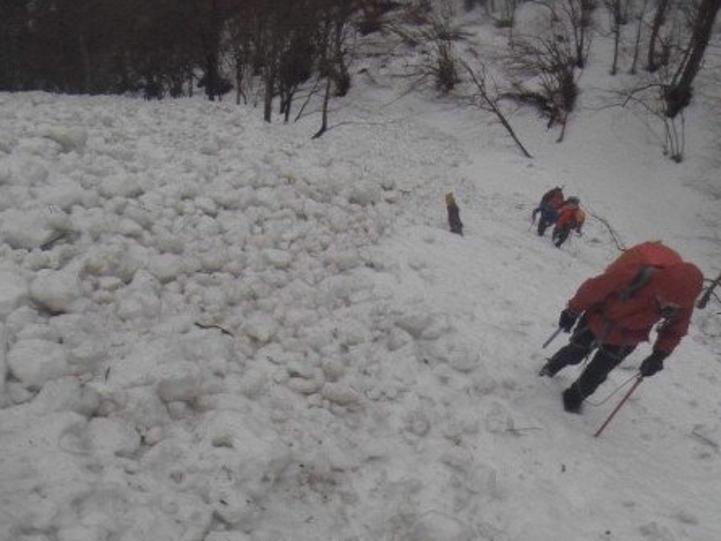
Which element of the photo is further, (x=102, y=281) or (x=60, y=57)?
(x=60, y=57)

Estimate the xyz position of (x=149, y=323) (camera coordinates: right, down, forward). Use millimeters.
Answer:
(-1292, 305, 4165)

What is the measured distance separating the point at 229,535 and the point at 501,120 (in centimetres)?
2066

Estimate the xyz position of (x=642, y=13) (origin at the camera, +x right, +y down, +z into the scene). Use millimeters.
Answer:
(11511, -10461, 24438)

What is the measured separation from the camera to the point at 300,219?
6.49m

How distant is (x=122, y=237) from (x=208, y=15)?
1691cm

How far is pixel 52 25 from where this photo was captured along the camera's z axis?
19.6 m

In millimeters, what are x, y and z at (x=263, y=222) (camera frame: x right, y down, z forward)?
(-885, -474, 6088)

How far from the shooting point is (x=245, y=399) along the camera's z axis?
153 inches

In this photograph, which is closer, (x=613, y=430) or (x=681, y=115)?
(x=613, y=430)

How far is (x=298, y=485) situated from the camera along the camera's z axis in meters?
3.53

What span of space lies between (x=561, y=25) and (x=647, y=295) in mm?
25289

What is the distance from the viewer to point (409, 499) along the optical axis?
364 cm

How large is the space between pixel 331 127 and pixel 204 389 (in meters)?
18.5

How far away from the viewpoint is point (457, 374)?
189 inches

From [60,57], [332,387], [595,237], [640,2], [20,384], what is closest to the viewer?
[20,384]

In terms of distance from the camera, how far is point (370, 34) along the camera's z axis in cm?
3066

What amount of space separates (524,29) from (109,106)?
21900mm

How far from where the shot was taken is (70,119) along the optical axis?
8.13 meters

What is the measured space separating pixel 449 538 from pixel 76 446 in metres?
1.85

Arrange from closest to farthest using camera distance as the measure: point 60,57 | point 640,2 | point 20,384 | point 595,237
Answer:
point 20,384
point 595,237
point 60,57
point 640,2

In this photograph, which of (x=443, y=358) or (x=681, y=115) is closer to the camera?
(x=443, y=358)

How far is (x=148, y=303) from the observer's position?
423 centimetres
